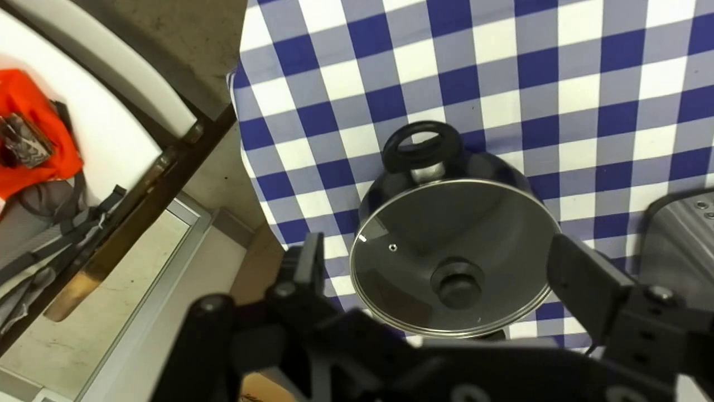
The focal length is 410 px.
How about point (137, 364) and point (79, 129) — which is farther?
point (137, 364)

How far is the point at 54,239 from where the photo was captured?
32.02 inches

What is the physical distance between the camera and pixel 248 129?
1.733 feet

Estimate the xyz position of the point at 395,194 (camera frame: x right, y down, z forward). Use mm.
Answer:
(40, -9, 450)

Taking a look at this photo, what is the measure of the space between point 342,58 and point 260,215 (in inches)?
44.03

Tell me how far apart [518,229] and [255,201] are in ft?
3.671

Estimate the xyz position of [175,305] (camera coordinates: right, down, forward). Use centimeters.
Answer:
(-52.6, 29.5, 117.5)

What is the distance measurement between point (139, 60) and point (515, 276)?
77.9 centimetres

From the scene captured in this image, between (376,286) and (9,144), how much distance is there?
2.411 ft

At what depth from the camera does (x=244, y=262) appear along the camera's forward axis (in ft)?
4.518

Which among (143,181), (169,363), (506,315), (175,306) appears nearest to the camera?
(169,363)

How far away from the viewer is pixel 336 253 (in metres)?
0.632

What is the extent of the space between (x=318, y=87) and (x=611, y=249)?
46.9 cm

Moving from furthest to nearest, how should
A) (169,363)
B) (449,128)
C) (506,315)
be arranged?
(506,315) > (449,128) > (169,363)

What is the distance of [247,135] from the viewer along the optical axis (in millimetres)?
533

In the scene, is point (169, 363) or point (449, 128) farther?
point (449, 128)

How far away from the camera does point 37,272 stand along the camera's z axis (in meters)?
0.789

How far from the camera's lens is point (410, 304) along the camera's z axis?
568 mm

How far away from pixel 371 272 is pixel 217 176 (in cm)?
103.9

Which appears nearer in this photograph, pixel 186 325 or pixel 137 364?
pixel 186 325

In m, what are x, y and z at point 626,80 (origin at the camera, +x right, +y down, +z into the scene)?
(0.299, -0.137, 0.460)

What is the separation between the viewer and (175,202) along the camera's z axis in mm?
1450

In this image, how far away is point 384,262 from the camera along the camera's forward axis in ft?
1.824
